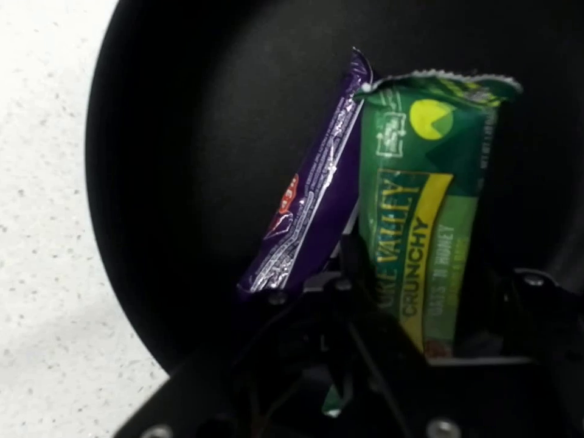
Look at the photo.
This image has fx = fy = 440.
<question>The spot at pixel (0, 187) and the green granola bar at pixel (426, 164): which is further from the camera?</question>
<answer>the spot at pixel (0, 187)</answer>
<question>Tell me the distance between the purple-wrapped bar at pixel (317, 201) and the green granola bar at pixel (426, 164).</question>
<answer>about 7.7 cm</answer>
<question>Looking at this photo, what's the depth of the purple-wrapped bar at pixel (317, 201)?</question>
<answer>about 20.4 cm</answer>
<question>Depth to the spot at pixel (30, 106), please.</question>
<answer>about 22.4 cm</answer>
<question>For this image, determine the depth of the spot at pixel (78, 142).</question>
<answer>about 22.8 cm</answer>
